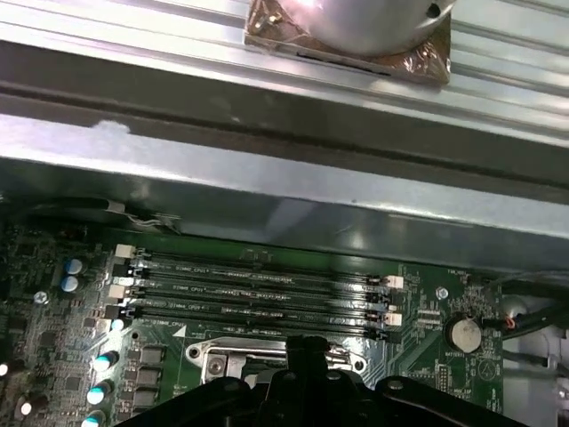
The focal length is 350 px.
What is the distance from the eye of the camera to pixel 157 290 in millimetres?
191

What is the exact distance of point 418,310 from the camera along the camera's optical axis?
8.52 inches

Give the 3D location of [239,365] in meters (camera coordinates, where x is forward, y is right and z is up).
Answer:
(0.187, -0.023, -0.079)

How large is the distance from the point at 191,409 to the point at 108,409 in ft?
0.398

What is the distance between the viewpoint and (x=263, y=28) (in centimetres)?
24.9

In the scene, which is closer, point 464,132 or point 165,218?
point 464,132

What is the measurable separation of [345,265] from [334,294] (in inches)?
0.70

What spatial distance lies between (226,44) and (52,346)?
21.8 cm

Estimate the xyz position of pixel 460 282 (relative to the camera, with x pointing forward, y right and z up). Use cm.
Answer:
(22.4, 11.4, -4.2)

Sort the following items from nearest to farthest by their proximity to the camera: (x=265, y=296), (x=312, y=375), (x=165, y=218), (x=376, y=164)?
(x=376, y=164) < (x=312, y=375) < (x=165, y=218) < (x=265, y=296)

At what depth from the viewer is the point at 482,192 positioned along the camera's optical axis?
0.218 ft

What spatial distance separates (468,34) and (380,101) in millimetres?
105

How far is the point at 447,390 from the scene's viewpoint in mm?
211

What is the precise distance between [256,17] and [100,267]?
0.196 meters

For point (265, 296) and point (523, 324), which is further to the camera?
point (523, 324)

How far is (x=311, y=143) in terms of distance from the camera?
0.062m

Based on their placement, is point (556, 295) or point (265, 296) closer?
point (265, 296)

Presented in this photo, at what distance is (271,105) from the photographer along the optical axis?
60 mm

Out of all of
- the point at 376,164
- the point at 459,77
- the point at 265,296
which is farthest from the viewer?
the point at 459,77

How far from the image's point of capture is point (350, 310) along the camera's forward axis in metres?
0.207

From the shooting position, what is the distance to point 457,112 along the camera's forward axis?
27.7 centimetres

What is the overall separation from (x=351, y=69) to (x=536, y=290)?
0.679 ft

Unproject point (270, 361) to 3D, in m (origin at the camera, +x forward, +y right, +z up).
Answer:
(0.192, -0.006, -0.079)
